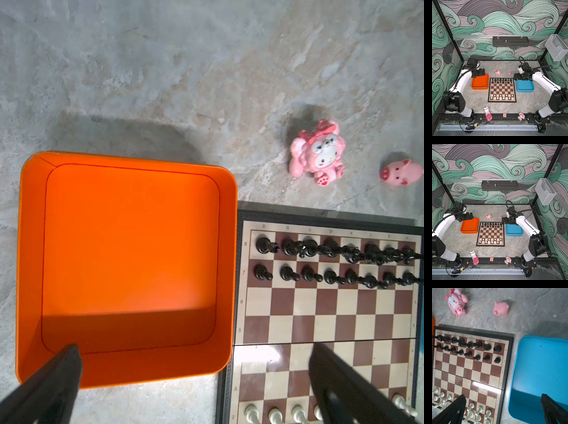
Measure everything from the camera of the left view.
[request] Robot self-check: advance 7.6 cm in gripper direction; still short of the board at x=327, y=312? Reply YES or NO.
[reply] YES
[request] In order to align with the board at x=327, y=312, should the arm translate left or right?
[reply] right
